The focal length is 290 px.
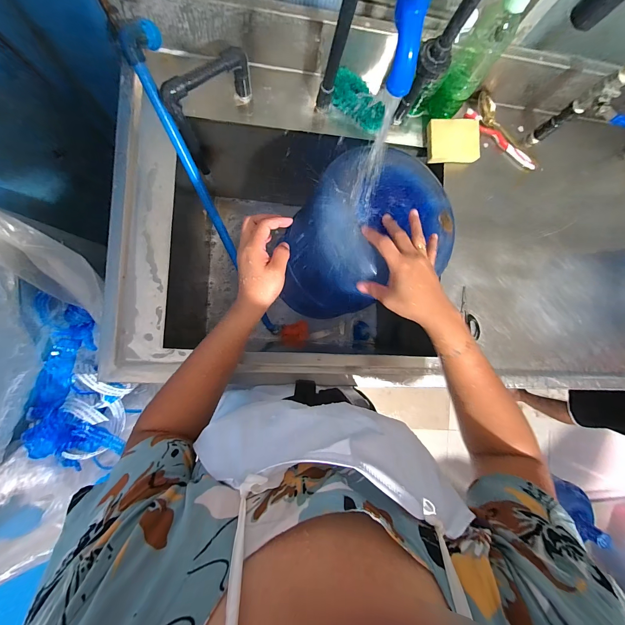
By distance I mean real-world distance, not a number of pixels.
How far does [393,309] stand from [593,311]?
0.557m

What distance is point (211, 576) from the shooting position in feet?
0.608

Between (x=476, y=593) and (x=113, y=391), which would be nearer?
(x=476, y=593)

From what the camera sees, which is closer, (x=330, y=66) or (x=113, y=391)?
(x=330, y=66)

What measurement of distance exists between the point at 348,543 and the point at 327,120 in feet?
2.214

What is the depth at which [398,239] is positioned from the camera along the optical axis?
40.9 centimetres

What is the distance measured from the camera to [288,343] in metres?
0.875

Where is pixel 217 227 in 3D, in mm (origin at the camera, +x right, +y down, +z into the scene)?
(-200, -179, 617)

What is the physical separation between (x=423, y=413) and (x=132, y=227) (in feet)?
4.817

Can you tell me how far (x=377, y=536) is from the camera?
0.709 feet

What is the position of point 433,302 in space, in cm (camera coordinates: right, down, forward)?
(15.8, -1.3, 38.1)

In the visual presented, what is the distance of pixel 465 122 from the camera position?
0.571 metres

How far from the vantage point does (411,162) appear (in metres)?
0.486

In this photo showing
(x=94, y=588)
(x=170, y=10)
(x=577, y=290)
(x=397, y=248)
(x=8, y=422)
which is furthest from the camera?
(x=577, y=290)

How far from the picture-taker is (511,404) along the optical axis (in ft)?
1.247

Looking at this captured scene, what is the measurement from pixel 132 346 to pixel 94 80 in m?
0.538

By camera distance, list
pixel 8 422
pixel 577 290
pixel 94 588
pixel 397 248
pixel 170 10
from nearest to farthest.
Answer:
pixel 94 588 < pixel 397 248 < pixel 170 10 < pixel 8 422 < pixel 577 290

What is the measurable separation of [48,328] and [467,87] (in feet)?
3.088

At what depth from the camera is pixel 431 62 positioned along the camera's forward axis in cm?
44.7

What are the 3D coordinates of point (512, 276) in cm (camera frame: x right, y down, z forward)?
(41.7, -7.6, 61.1)

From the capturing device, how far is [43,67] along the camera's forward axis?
0.521 metres

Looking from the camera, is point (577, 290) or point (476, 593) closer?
point (476, 593)

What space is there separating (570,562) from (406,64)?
408 millimetres
